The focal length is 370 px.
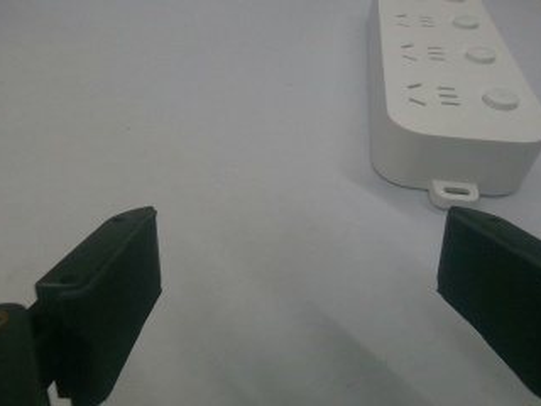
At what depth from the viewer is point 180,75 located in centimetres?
24.4

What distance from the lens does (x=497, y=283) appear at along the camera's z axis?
0.079 metres

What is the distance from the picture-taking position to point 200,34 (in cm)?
28.5

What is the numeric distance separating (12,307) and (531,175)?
210 millimetres

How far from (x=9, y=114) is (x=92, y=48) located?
3.48 inches

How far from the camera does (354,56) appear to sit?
26.1 centimetres

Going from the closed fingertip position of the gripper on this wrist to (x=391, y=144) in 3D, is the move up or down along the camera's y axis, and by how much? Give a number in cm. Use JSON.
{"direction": "up", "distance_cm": 3.2}

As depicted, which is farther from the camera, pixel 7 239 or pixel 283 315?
pixel 7 239

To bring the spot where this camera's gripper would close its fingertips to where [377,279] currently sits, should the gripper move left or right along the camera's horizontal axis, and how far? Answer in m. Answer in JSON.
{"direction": "right", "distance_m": 0.036}

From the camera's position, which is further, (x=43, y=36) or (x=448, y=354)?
(x=43, y=36)

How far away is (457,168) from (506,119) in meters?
0.028

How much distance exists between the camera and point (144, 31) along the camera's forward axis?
290mm

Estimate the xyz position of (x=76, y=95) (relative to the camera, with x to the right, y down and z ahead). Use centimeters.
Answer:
(-12.2, -6.8, 22.6)

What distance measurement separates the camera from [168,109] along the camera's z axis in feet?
0.710

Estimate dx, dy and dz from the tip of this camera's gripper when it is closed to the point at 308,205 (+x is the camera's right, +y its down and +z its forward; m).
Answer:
(0.012, -0.005, 0.054)

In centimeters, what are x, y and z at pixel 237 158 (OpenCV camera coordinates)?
(-1.7, -2.3, 18.7)

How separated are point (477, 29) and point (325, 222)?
0.512ft

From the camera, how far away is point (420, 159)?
158 mm

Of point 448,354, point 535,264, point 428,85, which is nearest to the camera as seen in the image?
point 535,264

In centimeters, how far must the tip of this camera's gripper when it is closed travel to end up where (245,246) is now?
4.3

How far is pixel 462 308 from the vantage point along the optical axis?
3.51 inches

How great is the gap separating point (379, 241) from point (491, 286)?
74 millimetres

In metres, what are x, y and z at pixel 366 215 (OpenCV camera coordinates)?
(0.042, 0.006, 0.163)

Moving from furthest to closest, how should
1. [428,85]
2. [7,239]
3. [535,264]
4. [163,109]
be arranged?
[163,109] > [428,85] > [7,239] > [535,264]

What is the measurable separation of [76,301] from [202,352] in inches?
2.75

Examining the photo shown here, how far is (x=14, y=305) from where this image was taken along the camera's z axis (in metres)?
0.061

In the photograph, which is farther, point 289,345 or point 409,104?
point 409,104
